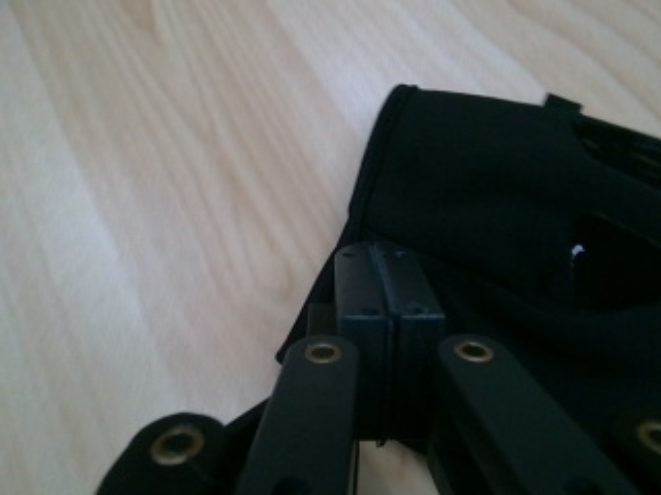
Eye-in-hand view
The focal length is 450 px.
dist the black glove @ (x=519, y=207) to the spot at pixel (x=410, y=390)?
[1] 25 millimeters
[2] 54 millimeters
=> [2] 54 millimeters
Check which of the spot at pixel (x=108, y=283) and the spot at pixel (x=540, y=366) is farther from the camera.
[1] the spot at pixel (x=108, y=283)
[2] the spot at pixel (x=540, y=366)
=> [1] the spot at pixel (x=108, y=283)
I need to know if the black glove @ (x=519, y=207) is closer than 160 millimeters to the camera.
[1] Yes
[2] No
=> [1] Yes
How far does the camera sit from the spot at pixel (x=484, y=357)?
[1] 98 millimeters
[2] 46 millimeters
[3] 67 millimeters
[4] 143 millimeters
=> [3] 67 millimeters
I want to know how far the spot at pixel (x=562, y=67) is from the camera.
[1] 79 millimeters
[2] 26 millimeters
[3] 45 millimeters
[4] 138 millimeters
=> [4] 138 millimeters
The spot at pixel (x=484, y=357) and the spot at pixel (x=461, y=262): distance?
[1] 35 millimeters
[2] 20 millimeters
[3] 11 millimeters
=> [1] 35 millimeters
